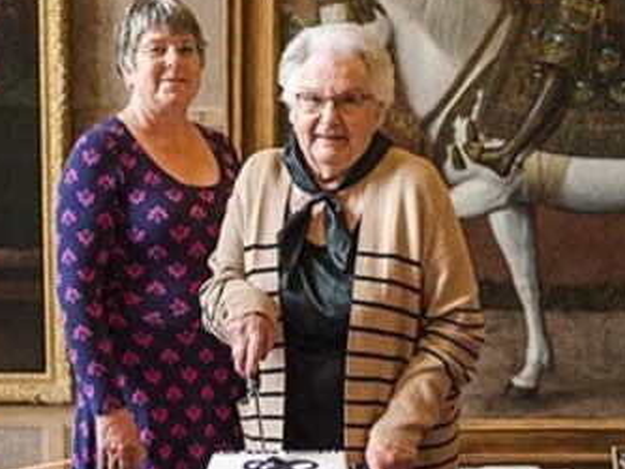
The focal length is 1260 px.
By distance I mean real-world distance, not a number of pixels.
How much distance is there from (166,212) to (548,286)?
1.87 meters

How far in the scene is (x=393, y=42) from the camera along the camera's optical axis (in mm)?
4243

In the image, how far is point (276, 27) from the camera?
4.18 m

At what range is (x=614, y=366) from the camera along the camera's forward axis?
431cm

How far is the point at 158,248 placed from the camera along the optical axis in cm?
282

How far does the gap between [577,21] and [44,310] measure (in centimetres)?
205

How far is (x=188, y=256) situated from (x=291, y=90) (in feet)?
2.05

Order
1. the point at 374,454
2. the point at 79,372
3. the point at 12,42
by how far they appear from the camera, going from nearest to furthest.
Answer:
the point at 374,454, the point at 79,372, the point at 12,42

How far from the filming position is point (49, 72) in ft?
13.6

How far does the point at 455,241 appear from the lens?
2.38 meters

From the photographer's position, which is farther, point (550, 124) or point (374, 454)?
point (550, 124)

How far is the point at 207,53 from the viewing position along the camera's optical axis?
4.22 meters

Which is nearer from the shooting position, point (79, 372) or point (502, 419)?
point (79, 372)

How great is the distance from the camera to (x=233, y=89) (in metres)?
4.16

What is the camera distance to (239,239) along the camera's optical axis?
7.93 ft

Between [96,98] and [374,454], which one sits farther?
[96,98]

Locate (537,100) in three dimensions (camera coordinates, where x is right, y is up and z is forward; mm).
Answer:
(760, 453, 4254)

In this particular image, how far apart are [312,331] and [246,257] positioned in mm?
188

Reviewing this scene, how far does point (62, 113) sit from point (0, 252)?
1.71ft

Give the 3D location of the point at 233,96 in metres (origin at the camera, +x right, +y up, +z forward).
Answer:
(-0.26, 0.46, 4.16)

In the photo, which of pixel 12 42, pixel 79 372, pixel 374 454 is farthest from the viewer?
pixel 12 42

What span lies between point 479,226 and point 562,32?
704mm

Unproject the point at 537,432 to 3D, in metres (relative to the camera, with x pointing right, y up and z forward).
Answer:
(0.76, -0.67, 4.29)
